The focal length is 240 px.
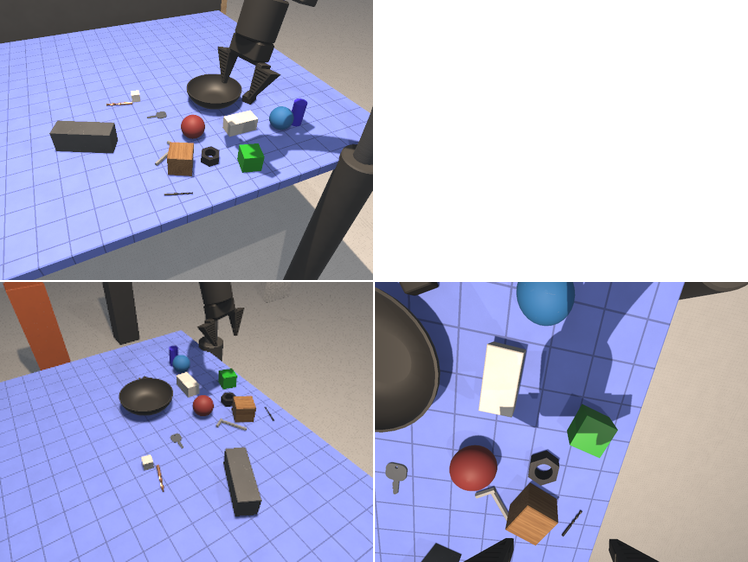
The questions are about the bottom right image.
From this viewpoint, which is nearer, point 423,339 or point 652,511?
point 423,339

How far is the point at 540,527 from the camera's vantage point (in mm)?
320

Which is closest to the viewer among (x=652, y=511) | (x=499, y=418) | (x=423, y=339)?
(x=423, y=339)

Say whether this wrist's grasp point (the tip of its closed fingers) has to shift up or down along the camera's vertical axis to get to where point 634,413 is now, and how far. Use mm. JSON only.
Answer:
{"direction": "up", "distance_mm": 97}

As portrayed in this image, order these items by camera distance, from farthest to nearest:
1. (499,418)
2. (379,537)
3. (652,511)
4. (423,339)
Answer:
(652,511), (379,537), (499,418), (423,339)

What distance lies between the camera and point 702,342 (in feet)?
3.71

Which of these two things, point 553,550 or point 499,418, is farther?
point 553,550

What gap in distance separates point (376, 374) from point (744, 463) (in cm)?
172.9

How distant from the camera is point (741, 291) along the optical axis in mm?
1057

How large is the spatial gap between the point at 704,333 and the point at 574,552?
3.736 ft

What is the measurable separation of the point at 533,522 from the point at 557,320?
0.803 ft

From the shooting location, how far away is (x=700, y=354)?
1151mm

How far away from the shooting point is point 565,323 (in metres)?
0.27

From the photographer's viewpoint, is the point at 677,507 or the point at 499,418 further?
the point at 677,507

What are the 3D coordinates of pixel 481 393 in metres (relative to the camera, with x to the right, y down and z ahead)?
(-0.087, -0.031, 0.262)

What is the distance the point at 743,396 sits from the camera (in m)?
1.25

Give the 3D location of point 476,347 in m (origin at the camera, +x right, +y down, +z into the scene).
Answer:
(-0.097, -0.085, 0.278)

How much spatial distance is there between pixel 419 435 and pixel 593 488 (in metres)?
0.25

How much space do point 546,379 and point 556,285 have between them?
109 mm

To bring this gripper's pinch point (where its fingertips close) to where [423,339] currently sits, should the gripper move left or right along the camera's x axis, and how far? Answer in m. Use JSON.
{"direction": "left", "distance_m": 0.147}

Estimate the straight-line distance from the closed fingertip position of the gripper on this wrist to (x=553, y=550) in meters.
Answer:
0.27

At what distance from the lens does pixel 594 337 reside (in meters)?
0.28

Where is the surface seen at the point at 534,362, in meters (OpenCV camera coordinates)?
(-0.032, -0.070, 0.288)

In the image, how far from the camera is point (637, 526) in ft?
5.07

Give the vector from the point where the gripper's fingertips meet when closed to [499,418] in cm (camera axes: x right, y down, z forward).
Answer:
(-8.0, -9.0, 14.2)

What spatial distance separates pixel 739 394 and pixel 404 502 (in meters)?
1.47

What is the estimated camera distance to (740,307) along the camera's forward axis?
1.08m
